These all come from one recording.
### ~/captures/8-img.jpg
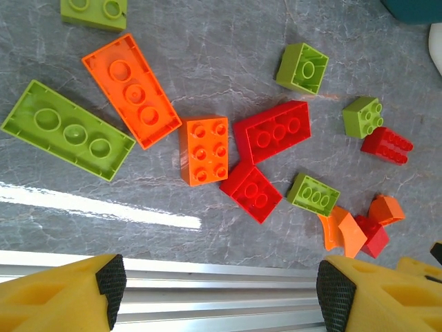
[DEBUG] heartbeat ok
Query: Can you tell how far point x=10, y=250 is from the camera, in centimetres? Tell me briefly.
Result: 17.1 cm.
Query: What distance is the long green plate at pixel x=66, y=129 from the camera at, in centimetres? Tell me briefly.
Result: The long green plate at pixel x=66, y=129 sits about 15.5 cm away.
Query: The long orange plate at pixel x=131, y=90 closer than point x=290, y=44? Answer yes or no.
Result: Yes.
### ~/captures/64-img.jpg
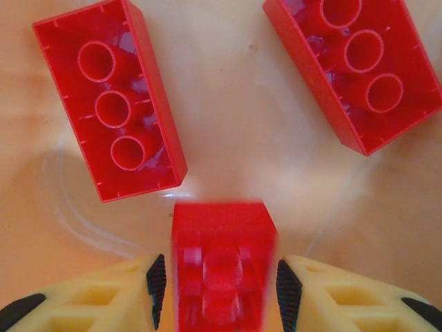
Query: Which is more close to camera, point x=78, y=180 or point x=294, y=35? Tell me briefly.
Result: Closer: point x=294, y=35
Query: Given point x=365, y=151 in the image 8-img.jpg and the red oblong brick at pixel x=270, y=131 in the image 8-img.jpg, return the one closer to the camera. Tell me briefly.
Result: That would be the red oblong brick at pixel x=270, y=131 in the image 8-img.jpg.
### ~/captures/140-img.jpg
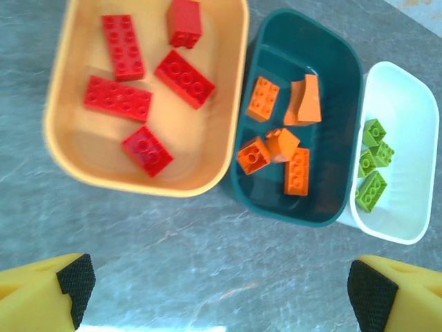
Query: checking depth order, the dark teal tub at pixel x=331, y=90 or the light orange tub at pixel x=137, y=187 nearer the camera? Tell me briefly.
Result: the light orange tub
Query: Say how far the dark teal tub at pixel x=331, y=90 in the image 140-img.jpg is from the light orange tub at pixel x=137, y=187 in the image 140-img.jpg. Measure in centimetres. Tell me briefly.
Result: About 31.4 cm apart.
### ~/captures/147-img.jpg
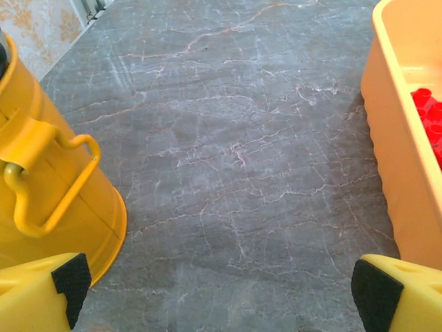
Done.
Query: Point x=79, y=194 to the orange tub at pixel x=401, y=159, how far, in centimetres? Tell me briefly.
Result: 16.4 cm or so.
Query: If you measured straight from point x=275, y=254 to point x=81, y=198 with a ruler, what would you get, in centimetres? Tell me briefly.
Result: Estimated: 10.9 cm.
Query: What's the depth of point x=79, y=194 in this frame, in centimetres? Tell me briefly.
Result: Point x=79, y=194 sits about 12.3 cm away.
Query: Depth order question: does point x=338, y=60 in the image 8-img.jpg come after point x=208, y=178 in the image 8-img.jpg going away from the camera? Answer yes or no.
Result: Yes.
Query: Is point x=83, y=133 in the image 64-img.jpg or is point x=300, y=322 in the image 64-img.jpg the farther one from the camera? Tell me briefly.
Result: Farther: point x=83, y=133 in the image 64-img.jpg
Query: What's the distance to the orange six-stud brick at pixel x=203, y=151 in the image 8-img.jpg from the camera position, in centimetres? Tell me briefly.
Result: Estimated at 19.0 cm.
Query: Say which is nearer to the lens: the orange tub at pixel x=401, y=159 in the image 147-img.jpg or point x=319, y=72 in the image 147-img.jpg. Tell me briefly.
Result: The orange tub at pixel x=401, y=159 in the image 147-img.jpg is closer.
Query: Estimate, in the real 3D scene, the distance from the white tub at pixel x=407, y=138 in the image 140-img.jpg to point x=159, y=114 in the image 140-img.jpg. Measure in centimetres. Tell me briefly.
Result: Around 40.5 cm, point to point.
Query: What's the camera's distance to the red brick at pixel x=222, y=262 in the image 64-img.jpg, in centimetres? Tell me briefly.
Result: Depth: 8.8 cm.
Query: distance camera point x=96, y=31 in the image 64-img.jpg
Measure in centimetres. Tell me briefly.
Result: Close to 9.5 cm.
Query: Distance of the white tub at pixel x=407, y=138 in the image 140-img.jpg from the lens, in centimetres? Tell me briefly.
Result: The camera is 44.6 cm from the white tub at pixel x=407, y=138 in the image 140-img.jpg.
